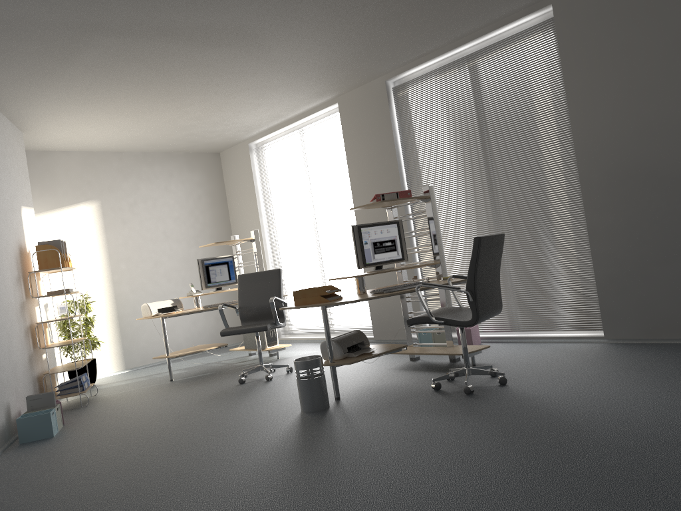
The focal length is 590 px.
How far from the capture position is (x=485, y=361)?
16.3 ft

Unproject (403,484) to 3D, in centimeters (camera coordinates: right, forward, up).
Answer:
(28, 261, -101)

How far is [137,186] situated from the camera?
827cm

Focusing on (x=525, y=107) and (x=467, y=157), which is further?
(x=467, y=157)

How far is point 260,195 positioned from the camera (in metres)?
8.67

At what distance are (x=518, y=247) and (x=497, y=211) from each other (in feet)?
1.32

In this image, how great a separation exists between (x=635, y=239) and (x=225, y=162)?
618 centimetres

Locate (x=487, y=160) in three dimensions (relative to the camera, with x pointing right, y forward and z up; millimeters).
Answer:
(1439, 5759, 925)

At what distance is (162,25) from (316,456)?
3.33m

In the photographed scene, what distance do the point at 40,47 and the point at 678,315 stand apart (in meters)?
5.33

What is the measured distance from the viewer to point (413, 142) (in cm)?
643

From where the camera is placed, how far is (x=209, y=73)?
564 cm

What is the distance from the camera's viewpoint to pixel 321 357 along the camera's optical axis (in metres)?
4.22

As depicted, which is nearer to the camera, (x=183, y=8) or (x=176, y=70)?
(x=183, y=8)

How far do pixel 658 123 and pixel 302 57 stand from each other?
312cm

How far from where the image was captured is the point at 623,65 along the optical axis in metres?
4.68

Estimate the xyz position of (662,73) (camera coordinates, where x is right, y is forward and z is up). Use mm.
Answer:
(2442, 4479, 1381)

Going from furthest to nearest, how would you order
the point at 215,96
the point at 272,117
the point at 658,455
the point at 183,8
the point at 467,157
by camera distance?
the point at 272,117 → the point at 215,96 → the point at 467,157 → the point at 183,8 → the point at 658,455

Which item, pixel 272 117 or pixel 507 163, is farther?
pixel 272 117

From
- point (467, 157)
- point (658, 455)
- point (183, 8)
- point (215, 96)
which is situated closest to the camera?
point (658, 455)

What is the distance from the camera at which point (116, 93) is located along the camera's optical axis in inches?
229

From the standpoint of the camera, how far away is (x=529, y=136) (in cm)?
541

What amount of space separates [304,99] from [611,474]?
558 cm
